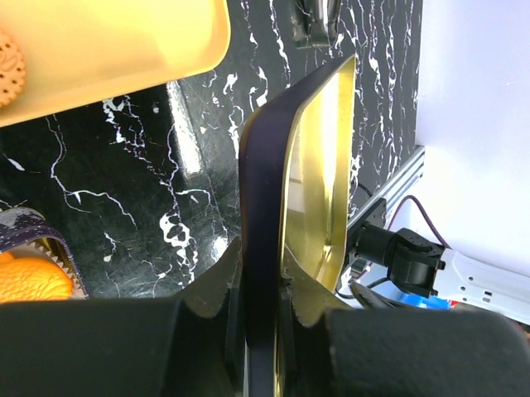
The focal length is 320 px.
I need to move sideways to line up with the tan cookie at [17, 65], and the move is 0.137 m left.
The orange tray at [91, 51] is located 0.176 m from the end effector's fingertips.
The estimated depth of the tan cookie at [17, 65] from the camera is 0.178 m.
